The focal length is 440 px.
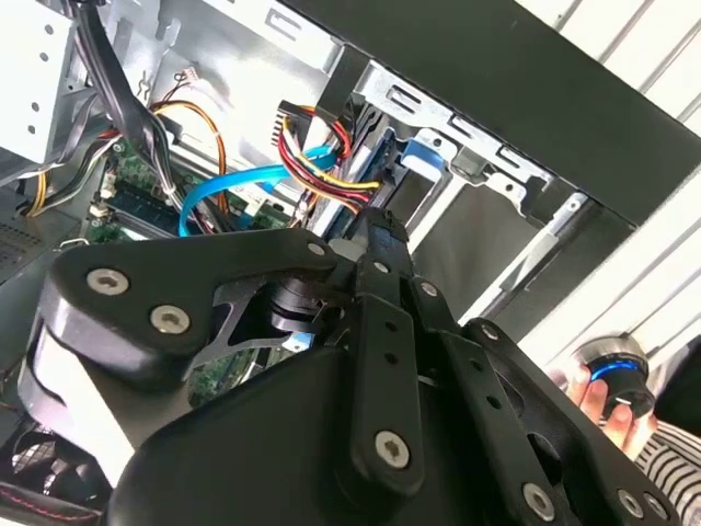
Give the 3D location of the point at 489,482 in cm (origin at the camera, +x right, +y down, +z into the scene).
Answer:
(2.2, 3.5, 6.9)

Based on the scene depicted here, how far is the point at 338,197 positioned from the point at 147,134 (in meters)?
0.132

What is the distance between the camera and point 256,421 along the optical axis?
0.212ft

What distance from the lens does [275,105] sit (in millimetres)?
317

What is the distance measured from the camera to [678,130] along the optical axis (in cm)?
14.8

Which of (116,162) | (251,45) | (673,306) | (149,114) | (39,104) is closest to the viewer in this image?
(39,104)

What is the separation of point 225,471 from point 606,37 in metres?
0.349

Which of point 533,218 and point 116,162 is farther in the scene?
point 116,162

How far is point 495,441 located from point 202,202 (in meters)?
0.249

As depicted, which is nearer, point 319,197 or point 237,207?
point 319,197

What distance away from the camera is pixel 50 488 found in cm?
32.4

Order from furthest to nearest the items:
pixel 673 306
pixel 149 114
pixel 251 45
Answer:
1. pixel 673 306
2. pixel 251 45
3. pixel 149 114

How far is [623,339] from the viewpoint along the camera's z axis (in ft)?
1.357

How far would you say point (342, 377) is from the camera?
0.264ft

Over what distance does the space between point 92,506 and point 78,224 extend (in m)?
0.222

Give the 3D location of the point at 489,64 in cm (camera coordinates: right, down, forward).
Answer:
(4.6, -6.4, 14.0)

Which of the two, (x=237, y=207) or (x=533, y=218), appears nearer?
(x=533, y=218)

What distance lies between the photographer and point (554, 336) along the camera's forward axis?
416 mm

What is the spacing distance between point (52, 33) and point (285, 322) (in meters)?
0.138

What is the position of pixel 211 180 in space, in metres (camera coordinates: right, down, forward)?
(-0.068, -0.040, 0.217)

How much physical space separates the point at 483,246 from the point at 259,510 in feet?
0.753

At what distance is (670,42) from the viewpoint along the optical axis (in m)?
0.290

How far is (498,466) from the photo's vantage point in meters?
0.069
